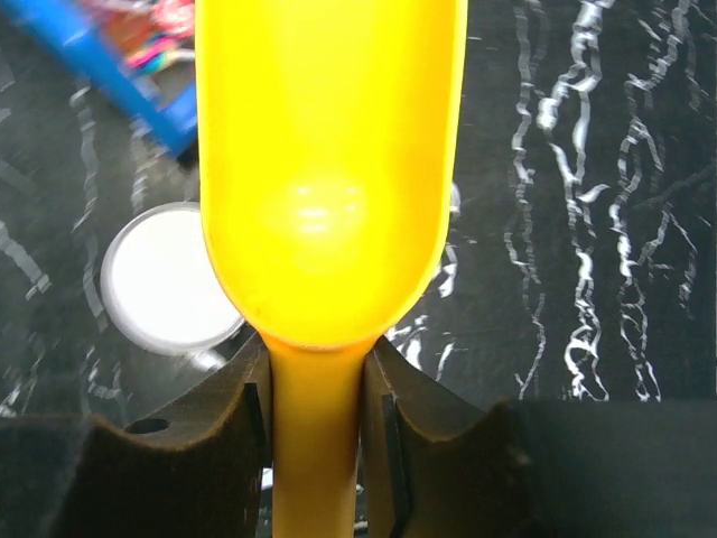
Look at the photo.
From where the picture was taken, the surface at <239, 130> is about 0.12 meters away.
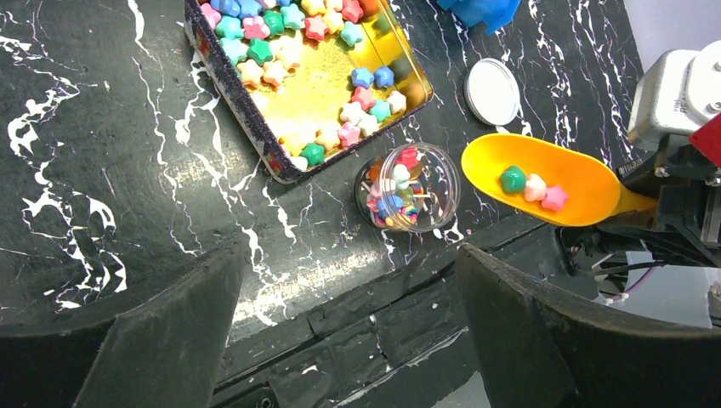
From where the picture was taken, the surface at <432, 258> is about 0.41 meters away.
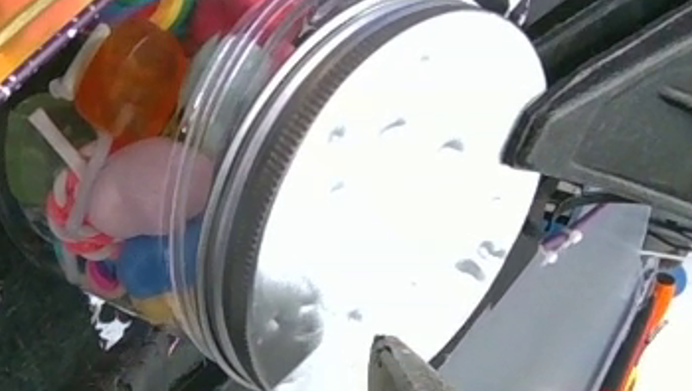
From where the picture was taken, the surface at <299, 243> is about 0.14 meters away.
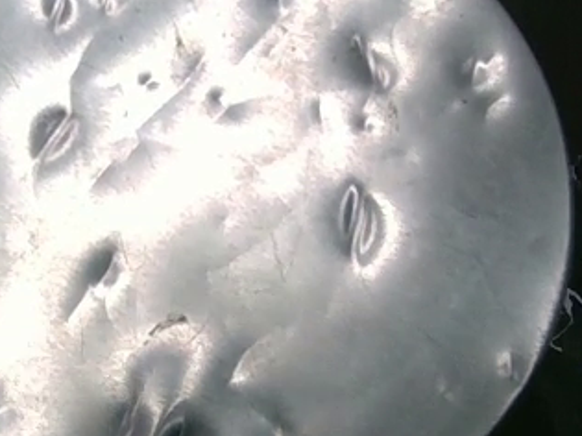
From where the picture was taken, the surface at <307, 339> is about 0.08 meters away.
